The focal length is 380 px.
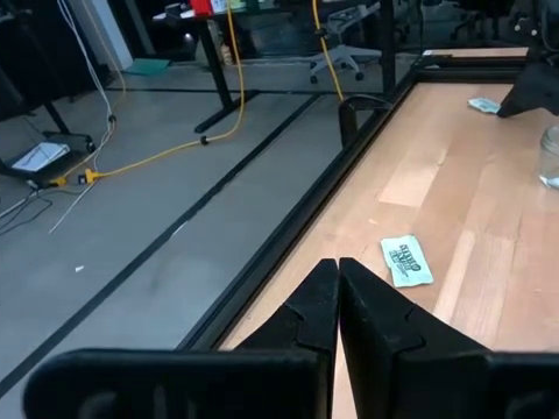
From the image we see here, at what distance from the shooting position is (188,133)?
3015 millimetres

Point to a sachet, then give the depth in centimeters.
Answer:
(404, 258), 33.6 centimeters

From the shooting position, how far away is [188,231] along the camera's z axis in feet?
6.503

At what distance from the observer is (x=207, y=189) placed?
2.281 metres

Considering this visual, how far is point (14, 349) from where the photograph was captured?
1.595m

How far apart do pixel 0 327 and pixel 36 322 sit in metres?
0.175

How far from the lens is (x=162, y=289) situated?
66.06 inches

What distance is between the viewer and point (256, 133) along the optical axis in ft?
9.018

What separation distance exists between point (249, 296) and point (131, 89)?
4.592 m

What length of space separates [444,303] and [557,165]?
7.45 inches

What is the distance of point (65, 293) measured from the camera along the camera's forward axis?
180.6cm

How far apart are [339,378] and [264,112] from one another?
2922 mm

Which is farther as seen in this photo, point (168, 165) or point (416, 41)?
point (416, 41)

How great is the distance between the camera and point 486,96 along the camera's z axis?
1.828 ft

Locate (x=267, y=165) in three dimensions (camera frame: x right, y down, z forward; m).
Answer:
(-0.072, -0.269, 2.345)

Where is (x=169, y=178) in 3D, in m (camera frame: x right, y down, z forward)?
(-0.710, -0.199, 2.497)

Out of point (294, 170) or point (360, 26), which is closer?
point (294, 170)
